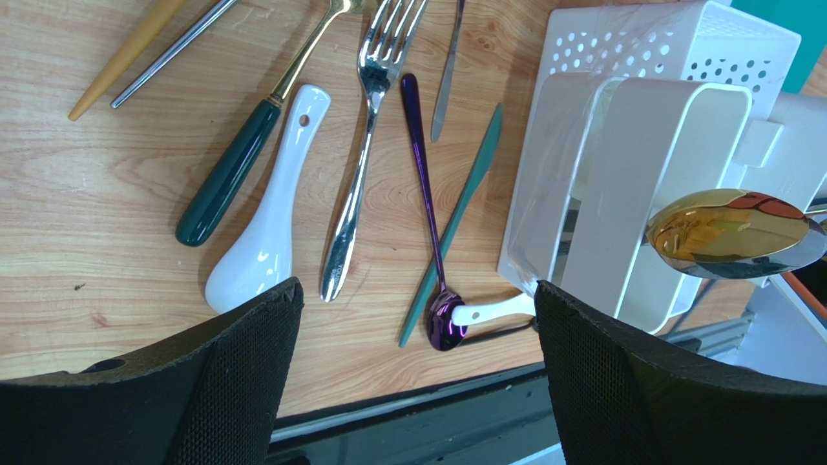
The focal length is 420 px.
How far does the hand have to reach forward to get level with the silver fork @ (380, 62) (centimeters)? 14.1 centimeters
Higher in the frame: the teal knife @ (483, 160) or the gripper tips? the teal knife @ (483, 160)
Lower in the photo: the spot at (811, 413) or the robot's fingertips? the spot at (811, 413)
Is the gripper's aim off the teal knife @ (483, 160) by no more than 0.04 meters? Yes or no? no
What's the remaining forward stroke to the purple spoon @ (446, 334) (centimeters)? 7.3 centimeters
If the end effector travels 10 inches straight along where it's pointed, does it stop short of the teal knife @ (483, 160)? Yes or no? no
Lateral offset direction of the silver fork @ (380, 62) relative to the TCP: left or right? left
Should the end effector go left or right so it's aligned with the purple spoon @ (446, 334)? right
